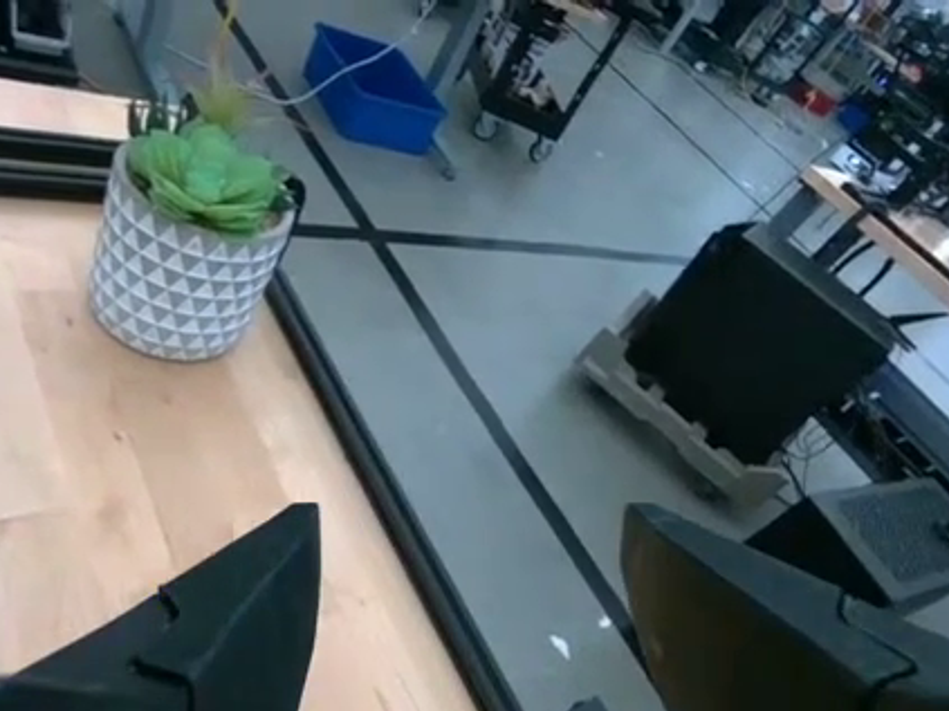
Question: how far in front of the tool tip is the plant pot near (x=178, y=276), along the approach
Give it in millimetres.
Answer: 402

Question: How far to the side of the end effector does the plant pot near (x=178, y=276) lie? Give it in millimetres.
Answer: left by 164

